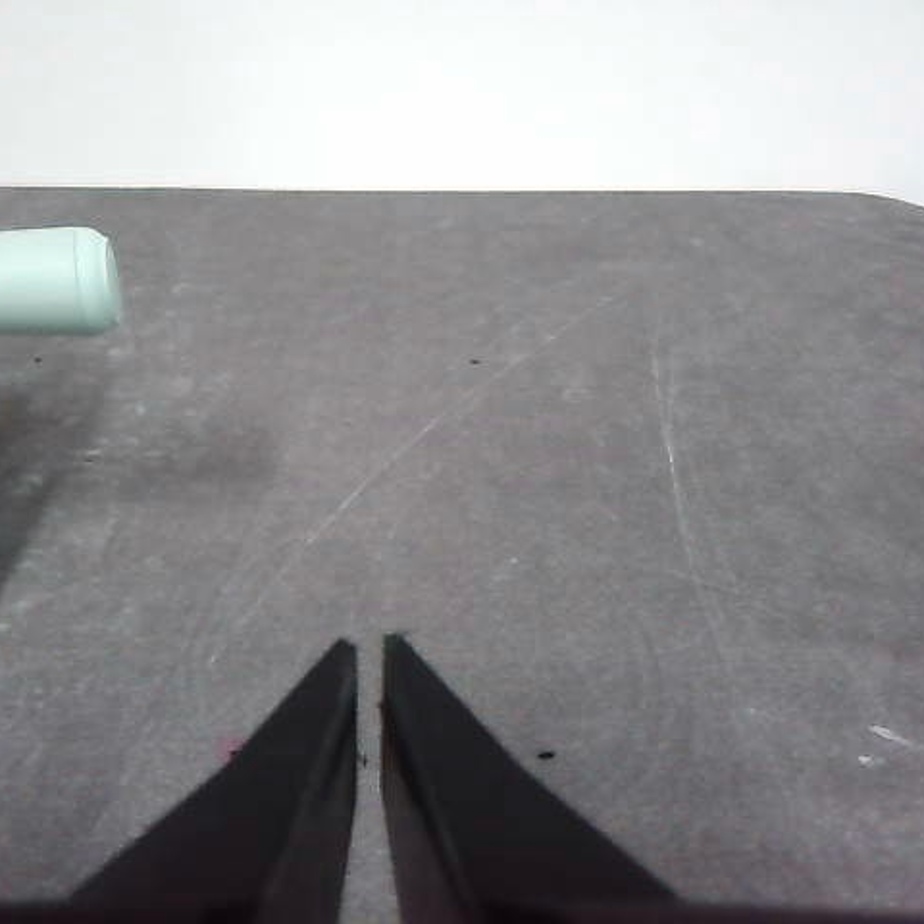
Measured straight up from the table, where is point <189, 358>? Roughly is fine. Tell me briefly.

Measured up from the table, point <189, 358> is at 0 in.

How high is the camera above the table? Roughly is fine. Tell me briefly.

The camera is 8 in above the table.

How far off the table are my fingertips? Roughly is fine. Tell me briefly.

To bring its tips level with the table, the hand must descend 5 in.

